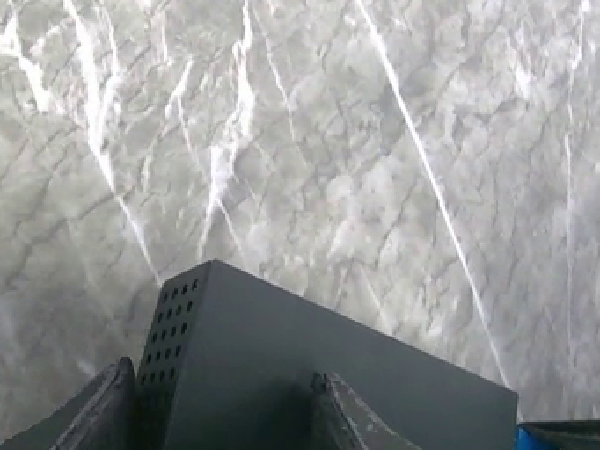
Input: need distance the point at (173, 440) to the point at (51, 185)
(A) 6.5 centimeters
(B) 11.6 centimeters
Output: A
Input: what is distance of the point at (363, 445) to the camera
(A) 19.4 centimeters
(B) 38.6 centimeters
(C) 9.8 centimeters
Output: C
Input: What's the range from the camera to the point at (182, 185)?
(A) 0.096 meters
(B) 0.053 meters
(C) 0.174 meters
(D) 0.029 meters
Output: C
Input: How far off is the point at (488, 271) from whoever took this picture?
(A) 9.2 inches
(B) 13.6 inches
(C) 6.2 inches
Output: A
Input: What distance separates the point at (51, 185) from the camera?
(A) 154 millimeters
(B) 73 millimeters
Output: A
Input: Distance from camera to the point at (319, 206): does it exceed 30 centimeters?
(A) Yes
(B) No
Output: B
